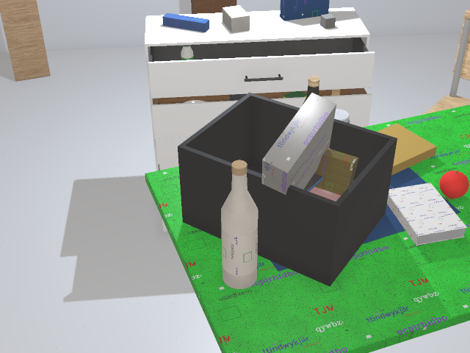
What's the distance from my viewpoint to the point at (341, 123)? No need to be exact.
approx. 1.6 m
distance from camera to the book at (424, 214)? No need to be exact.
approx. 1.6 m
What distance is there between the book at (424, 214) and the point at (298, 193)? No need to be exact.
approx. 0.4 m
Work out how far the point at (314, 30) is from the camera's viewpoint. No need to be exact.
approx. 2.6 m
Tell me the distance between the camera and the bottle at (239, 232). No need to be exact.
approx. 1.3 m
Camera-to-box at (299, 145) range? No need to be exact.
approx. 1.3 m
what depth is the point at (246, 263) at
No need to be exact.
approx. 1.4 m
